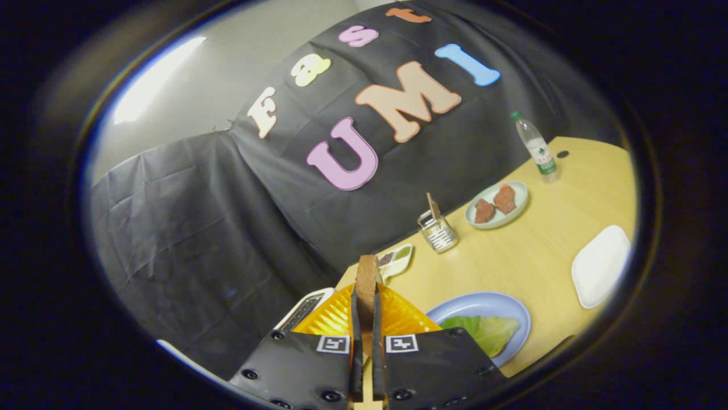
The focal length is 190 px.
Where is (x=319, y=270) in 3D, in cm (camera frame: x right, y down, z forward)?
(-27.3, 36.5, 95.8)

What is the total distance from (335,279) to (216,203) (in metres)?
0.82

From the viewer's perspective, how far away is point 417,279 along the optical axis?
0.47 m

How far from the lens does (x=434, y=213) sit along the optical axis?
51.7 cm

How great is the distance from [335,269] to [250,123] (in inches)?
46.84

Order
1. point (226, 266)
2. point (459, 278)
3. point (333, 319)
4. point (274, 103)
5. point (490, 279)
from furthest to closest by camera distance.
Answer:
point (274, 103) → point (226, 266) → point (459, 278) → point (490, 279) → point (333, 319)

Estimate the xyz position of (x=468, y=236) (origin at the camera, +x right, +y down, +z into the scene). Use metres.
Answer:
(0.287, 0.079, 0.485)

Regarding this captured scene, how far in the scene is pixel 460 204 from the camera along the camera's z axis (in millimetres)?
747

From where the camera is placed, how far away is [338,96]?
2.321ft

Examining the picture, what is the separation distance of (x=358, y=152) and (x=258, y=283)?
32.77 inches

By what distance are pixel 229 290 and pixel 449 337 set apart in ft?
2.97

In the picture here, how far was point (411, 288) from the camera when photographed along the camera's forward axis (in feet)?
1.47

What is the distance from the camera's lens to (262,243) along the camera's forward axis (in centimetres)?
82.5

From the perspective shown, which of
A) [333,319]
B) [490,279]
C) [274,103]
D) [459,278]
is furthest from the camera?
[274,103]

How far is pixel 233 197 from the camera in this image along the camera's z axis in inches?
32.21

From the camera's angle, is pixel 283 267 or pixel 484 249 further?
pixel 283 267

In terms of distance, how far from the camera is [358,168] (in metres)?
0.82

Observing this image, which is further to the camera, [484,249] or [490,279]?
[484,249]

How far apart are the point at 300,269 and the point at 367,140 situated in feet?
2.60

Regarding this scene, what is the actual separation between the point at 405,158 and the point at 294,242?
739mm

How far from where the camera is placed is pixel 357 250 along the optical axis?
968mm

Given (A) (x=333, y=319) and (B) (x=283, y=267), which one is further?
(B) (x=283, y=267)

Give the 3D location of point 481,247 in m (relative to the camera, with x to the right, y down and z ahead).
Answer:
(0.281, 0.101, 0.401)
